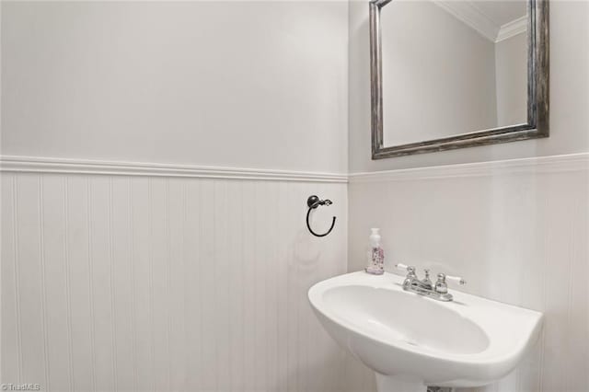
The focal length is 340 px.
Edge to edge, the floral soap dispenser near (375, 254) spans 0.06 m.
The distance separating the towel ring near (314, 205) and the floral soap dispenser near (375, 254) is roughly 0.29 m.
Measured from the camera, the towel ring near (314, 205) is 1.33 m away.
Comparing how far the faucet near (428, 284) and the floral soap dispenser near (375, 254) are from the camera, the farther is the floral soap dispenser.
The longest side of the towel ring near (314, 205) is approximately 0.16 m.
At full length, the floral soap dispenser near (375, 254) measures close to 0.17 m.
